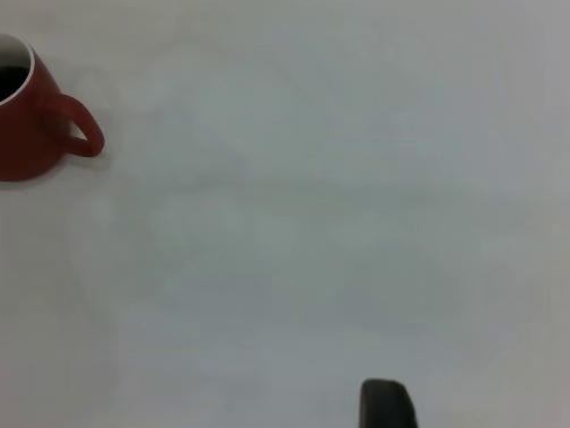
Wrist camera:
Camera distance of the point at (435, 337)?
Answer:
503 mm.
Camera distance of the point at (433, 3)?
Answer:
688 mm.
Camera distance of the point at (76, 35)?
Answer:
651 mm.
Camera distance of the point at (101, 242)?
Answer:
537 mm.
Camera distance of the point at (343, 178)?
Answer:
575 mm.
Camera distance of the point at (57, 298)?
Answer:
510 mm.
